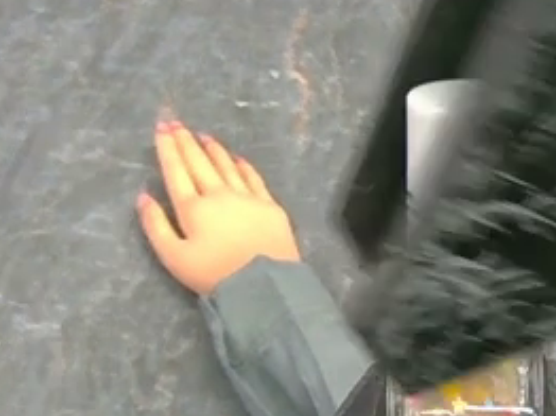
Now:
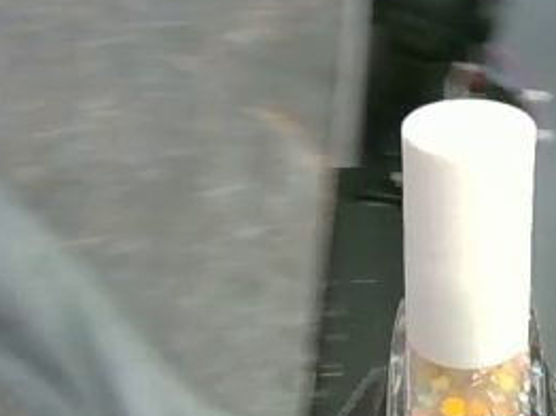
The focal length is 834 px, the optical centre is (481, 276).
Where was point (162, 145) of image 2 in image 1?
hidden
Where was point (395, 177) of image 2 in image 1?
out of view
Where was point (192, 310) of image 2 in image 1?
out of view
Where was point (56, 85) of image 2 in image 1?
hidden
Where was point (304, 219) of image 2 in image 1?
out of view
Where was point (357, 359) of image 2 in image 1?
out of view
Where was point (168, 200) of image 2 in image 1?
hidden
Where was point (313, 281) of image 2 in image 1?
out of view
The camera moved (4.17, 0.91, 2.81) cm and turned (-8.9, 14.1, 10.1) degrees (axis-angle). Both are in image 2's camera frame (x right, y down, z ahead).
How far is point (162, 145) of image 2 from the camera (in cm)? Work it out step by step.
Same point in image 1: hidden, so can't triangulate
Depth by eye ~ 54.1 cm
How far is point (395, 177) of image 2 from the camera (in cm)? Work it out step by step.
Same point in image 1: out of view, so can't triangulate
Depth by eye ~ 56.5 cm
